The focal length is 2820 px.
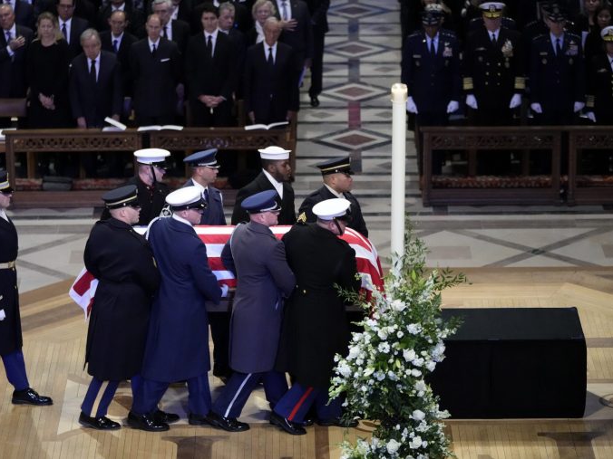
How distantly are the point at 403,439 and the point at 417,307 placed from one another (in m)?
0.66

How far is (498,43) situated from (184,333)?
34.7 feet

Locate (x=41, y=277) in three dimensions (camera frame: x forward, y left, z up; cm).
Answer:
(2290, 215, -39)

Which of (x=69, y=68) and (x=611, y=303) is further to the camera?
(x=69, y=68)

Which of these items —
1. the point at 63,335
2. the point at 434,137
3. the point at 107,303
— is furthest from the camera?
the point at 434,137

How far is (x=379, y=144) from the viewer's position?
29.6m

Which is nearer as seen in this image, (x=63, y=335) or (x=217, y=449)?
(x=217, y=449)

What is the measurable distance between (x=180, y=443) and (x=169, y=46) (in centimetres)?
983

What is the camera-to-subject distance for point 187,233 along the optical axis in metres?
16.5

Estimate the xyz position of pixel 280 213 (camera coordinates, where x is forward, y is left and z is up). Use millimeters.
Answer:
(19156, 175, 111)

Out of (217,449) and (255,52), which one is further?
(255,52)

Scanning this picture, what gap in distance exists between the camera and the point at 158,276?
54.2ft

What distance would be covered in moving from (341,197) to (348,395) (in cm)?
454

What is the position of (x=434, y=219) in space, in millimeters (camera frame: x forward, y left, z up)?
(25643, -1166, 91)

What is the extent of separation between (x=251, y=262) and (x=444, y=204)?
10.1 m

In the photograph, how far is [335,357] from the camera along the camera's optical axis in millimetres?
13696

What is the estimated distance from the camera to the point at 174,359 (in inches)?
657

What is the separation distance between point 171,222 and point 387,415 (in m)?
3.21

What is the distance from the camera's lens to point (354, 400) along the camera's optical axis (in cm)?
1354

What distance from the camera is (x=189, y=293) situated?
16655 millimetres

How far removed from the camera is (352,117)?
31.1m

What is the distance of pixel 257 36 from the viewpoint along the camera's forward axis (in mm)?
28780

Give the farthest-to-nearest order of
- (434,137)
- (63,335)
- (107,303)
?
(434,137) > (63,335) > (107,303)
